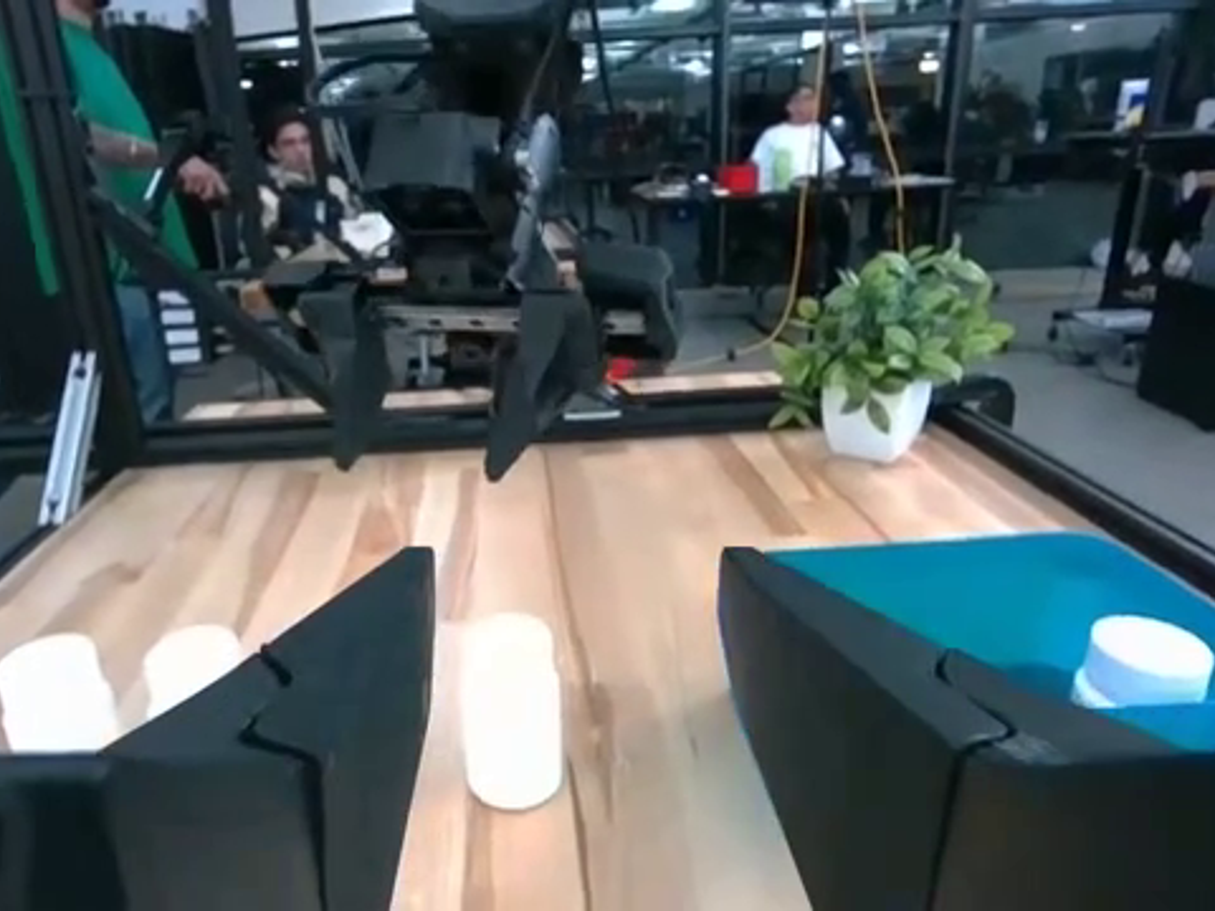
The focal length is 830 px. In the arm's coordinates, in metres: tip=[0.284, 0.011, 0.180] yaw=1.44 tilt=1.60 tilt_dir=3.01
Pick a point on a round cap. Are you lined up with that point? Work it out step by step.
Round cap: at (1147, 661)
Spot straight below the gripper: below the picture
Error right in the picture ≈ 0.201 m
Error up in the picture ≈ 0.153 m
Picture right, in the arm's axes = (cos(yaw), sin(yaw)) = (cos(1.44), sin(1.44)) = (0.130, 0.991)
Picture up, in the arm's axes = (-sin(yaw), cos(yaw)) = (-0.991, 0.130)
Move = error right · picture right + error up · picture up = 0.201 · (0.130, 0.991) + 0.153 · (-0.991, 0.130) = (-0.125, 0.219) m
Goal = tip + move = (0.284, 0.011) + (-0.125, 0.219) = (0.159, 0.230) m
Distance to move = √((-0.125)² + 0.219²) = 0.252 m
Lined up (within 0.02 m)? 0.252 ≥ 0.02, so no
